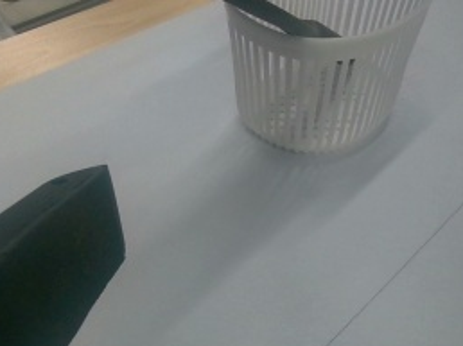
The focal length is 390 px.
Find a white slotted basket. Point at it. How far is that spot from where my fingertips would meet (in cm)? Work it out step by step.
Where the fingertips would meet: pixel (306, 198), depth ≈ 10.8 cm
White slotted basket: pixel (316, 85), depth ≈ 21.3 cm
Forward = object depth - fingertip depth = 21.3 - 10.8 = 10.5 cm
Right of the fingertips ≈ 1.0 cm
Down from the fingertips ≈ -6.7 cm
Total distance = √(forward² + right² + down²) = √(10.5² + 1.0² + (-6.7)²) = 12.5 cm
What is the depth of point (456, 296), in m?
0.22
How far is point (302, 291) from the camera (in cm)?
21.7
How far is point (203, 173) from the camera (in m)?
0.26
